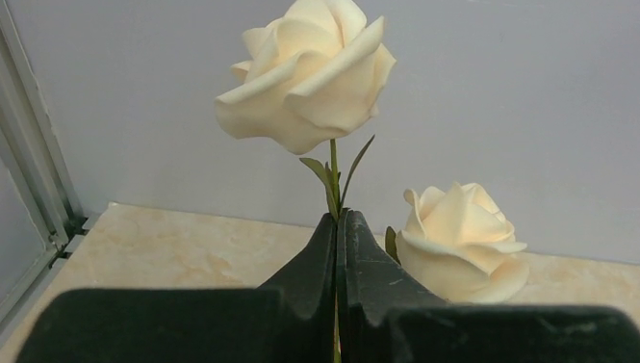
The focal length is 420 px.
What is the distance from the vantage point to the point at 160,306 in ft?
0.113

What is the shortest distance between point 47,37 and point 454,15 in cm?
31.3

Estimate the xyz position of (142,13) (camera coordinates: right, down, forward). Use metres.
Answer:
(-0.132, -0.125, 0.312)

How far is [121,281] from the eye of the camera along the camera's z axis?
0.363 meters

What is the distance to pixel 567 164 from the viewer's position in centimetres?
35.2

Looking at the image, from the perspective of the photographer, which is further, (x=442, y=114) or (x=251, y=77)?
(x=442, y=114)

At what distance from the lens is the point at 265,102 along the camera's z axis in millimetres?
107

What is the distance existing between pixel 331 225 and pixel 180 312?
0.319 ft

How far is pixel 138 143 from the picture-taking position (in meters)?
0.388

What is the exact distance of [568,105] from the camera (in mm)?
320

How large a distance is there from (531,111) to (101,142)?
37.8 centimetres

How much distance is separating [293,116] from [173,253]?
31.8 centimetres

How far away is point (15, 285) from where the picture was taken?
1.322 feet

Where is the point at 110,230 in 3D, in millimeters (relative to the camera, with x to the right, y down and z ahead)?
(-198, 46, 405)

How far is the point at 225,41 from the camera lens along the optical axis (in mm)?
319

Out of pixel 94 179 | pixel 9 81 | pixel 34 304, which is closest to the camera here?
pixel 9 81

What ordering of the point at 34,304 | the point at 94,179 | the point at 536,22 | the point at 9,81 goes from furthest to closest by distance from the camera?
the point at 94,179, the point at 34,304, the point at 9,81, the point at 536,22

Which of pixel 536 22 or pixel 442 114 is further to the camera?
pixel 442 114

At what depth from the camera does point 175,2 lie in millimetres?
304

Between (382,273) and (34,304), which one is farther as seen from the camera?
(34,304)

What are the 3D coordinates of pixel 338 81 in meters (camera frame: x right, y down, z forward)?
(0.005, -0.025, 0.103)

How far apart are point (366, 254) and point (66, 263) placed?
1.182 ft

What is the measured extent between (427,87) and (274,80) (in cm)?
24.7
